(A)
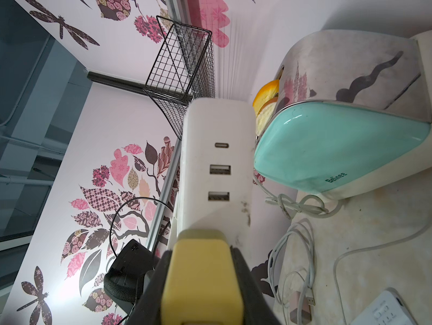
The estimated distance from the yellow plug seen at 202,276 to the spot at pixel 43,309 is 99 centimetres.
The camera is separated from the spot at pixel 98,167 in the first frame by 72 centimetres.
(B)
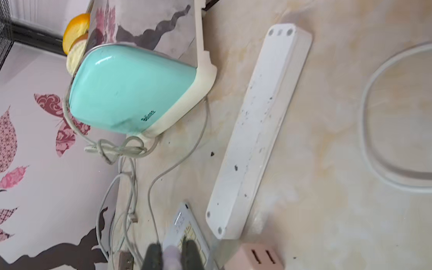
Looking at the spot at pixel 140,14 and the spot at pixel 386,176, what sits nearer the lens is the spot at pixel 386,176.
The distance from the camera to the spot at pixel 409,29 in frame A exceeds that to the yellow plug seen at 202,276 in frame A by 24 centimetres.
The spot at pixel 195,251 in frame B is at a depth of 9 centimetres.
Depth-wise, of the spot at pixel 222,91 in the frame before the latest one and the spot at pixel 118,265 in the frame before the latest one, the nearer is the spot at pixel 118,265 in the frame before the latest one.
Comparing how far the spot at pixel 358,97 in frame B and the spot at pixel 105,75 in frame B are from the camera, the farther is the spot at pixel 105,75 in frame B.
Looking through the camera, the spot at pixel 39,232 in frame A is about 68 centimetres away.
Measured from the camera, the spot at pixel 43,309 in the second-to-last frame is 64 centimetres away.
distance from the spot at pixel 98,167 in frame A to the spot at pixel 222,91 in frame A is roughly 58 centimetres
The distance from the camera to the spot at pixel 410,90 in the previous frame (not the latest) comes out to 24 centimetres.
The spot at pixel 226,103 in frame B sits 38 centimetres from the camera.
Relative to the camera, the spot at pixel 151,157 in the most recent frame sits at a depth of 55 centimetres.
